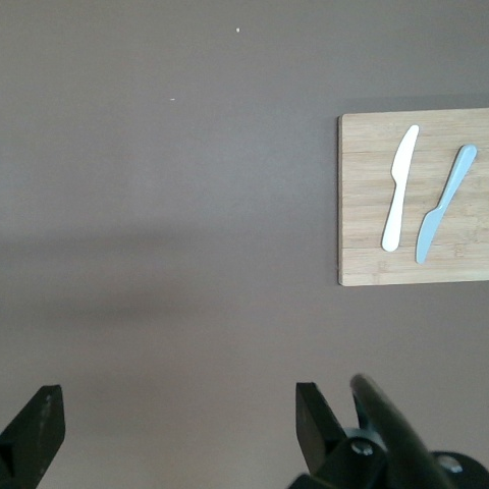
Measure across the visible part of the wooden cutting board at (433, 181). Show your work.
Physical size: about 23.8 cm
Edges: (433, 110), (433, 281)
Size in pixels = 281 - 110 = 171 px
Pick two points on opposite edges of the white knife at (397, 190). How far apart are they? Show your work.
Physical size: about 17.0 cm
Edges: (387, 251), (408, 128)
Size in pixels = sqrt((408 - 387)^2 + (251 - 128)^2) = 125 px
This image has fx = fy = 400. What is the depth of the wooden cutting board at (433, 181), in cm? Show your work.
Distance from the camera = focal length * physical size / size in pixels = 400 * 23.8 / 171 = 55.7 cm
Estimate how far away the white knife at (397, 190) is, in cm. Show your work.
Distance from the camera = focal length * physical size / size in pixels = 400 * 17.0 / 125 = 54.4 cm
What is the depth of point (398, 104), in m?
0.541
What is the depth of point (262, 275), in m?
0.572
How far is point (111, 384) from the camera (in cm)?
59.2
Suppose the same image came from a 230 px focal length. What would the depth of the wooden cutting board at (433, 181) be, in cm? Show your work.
Distance from the camera = focal length * physical size / size in pixels = 230 * 23.8 / 171 = 32.0 cm
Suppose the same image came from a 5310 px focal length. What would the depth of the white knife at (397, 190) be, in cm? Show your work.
Distance from the camera = focal length * physical size / size in pixels = 5310 * 17.0 / 125 = 722.2 cm
